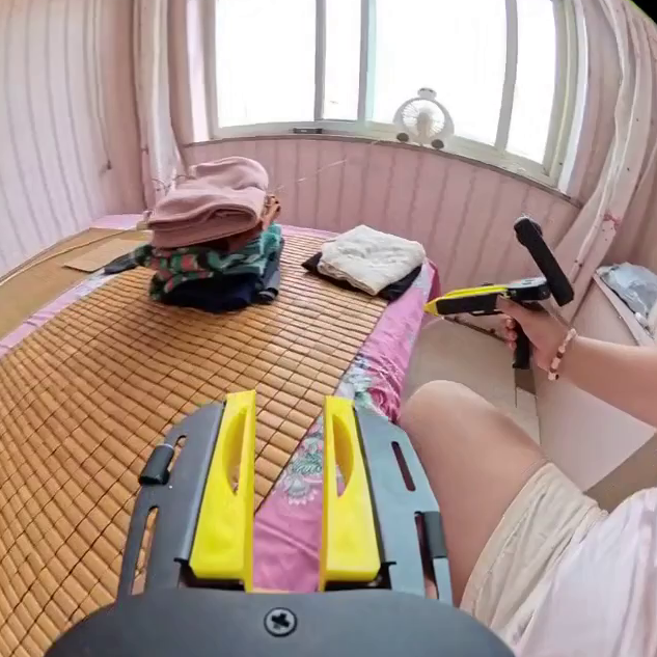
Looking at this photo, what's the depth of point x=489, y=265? About 151 cm
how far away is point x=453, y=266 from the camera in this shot About 159 cm
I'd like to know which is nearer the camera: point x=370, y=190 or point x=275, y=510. Point x=275, y=510
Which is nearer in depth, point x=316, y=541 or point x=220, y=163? Point x=316, y=541
